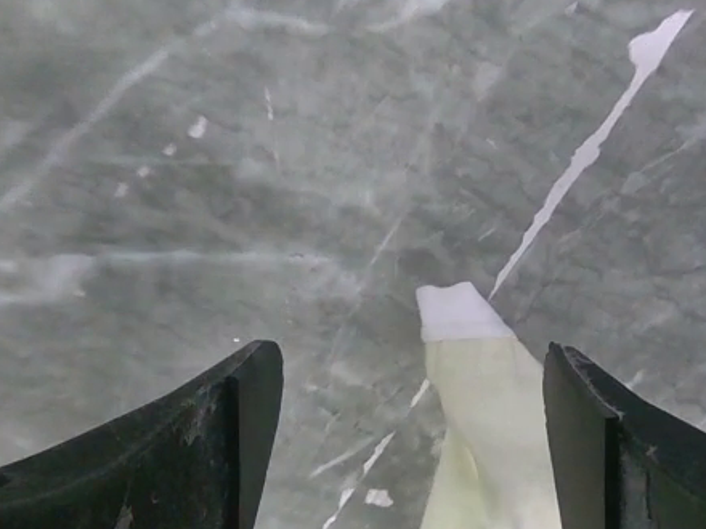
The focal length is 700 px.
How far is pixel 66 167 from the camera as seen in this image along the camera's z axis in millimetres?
222

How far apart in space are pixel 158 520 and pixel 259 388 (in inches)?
2.03

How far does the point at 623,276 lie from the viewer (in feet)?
0.67

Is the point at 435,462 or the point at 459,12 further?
the point at 435,462

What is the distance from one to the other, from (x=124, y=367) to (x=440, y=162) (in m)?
0.12

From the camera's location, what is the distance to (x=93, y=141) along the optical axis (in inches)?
8.65

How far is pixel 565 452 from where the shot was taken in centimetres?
11.8

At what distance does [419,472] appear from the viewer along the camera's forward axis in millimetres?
223

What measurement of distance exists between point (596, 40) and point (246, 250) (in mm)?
122

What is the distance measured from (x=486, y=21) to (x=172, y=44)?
9.2 cm

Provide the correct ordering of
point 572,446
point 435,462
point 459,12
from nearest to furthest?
point 572,446, point 459,12, point 435,462

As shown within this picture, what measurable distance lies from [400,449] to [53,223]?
0.421 ft

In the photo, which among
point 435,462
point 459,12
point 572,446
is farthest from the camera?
point 435,462

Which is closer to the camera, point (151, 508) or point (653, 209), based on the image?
point (151, 508)

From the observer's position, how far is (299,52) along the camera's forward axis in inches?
8.17

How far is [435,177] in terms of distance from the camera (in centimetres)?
20.8

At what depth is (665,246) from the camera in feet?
0.66

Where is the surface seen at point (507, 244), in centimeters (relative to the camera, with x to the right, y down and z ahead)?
(4.7, -0.6, 20.8)

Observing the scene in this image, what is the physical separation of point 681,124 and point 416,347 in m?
0.10

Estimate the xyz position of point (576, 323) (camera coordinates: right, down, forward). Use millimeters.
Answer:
(70, 18, 209)

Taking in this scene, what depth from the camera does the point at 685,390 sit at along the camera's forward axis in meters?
0.21

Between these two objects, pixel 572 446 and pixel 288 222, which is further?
pixel 288 222

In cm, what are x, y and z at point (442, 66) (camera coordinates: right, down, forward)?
(2.6, -5.8, 20.3)
